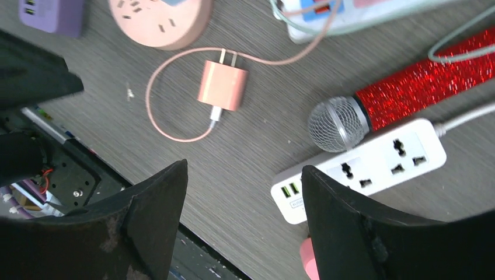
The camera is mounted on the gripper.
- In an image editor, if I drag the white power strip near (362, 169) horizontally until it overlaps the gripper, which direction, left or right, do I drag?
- Left.
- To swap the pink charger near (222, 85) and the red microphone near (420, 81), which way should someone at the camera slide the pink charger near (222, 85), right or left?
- Right.
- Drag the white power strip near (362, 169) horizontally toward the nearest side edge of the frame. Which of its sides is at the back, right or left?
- Left.
